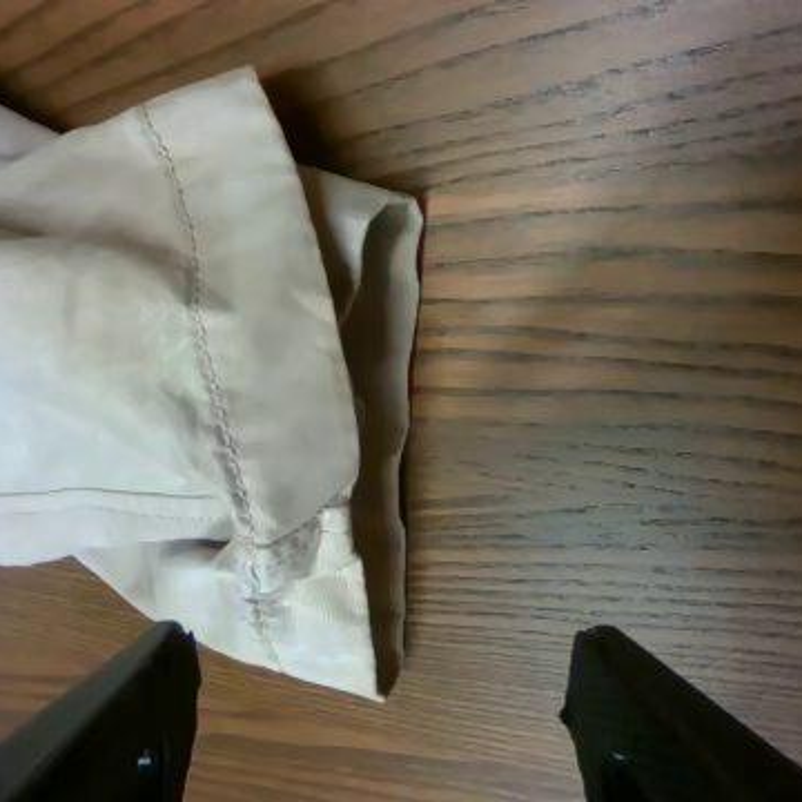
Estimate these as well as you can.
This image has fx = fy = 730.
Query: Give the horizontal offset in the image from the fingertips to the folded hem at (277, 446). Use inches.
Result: Maybe 0.9 inches left.
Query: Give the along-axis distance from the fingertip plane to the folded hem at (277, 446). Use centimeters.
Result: Still 6.4 centimeters.
